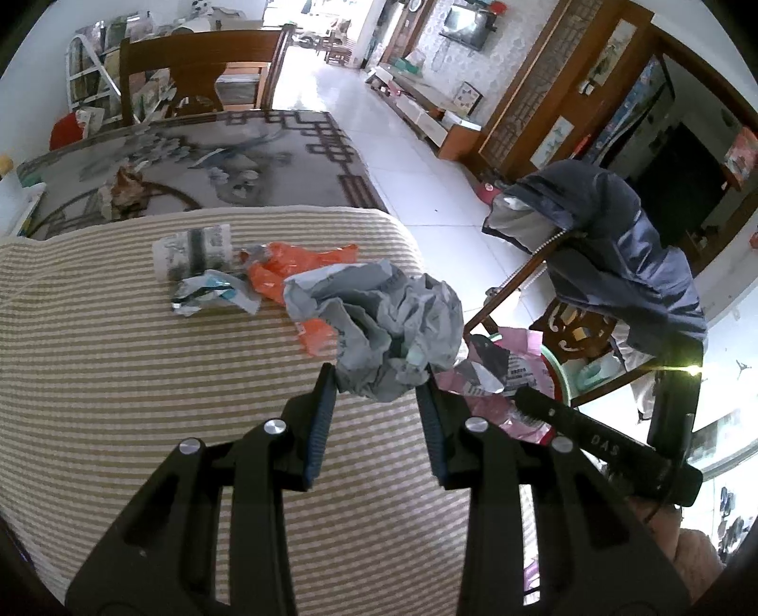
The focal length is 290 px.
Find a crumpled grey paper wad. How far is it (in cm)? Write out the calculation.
Position in the image: (379, 327)
Edge pixels: (346, 263), (425, 382)
Size in pixels = sqrt((425 - 346)**2 + (382 - 263)**2) = 143 px
Actual size ~ 4.9 cm
Depth = focal length * actual size / size in pixels = 290 * 4.9 / 143 = 9.9 cm
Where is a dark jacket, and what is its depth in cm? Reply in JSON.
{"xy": [611, 251], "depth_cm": 41.9}
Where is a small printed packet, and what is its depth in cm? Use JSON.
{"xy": [194, 249], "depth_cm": 22.7}
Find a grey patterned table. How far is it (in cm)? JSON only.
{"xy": [190, 157], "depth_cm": 36.9}
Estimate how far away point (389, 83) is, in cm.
269.3
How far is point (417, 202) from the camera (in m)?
1.802
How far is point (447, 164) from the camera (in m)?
2.306
